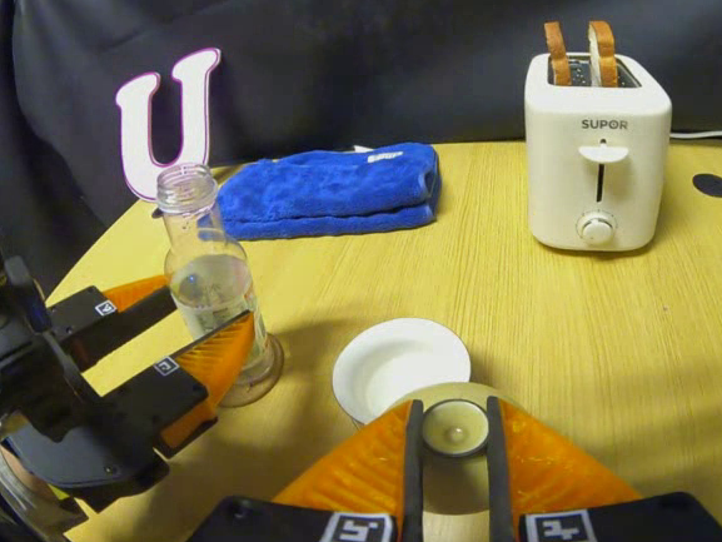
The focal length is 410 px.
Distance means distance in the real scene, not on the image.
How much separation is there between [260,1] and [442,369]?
0.612 m

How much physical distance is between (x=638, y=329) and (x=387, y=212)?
0.307 m

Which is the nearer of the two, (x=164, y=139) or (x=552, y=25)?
(x=552, y=25)

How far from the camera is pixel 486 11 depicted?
408 millimetres

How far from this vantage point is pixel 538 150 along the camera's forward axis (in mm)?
294

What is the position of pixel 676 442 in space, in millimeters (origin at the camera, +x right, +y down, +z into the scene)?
(194, 138, 180)

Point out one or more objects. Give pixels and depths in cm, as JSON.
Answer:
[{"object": "teacup lid", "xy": [456, 426], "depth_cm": 13.3}, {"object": "toaster", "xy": [597, 157], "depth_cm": 24.9}]

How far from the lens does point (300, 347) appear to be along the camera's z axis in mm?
361

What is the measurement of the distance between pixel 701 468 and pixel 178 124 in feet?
2.937

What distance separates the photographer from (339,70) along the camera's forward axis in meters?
0.552

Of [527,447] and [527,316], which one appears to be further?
[527,316]

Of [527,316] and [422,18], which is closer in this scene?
[527,316]

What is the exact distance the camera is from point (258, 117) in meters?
0.660

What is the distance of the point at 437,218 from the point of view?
0.456 m

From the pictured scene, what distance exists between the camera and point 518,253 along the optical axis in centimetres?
37.1

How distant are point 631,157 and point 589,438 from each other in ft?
0.794

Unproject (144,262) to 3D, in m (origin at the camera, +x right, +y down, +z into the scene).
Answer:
(-0.349, -0.007, 0.573)

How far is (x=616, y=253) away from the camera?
0.326 m
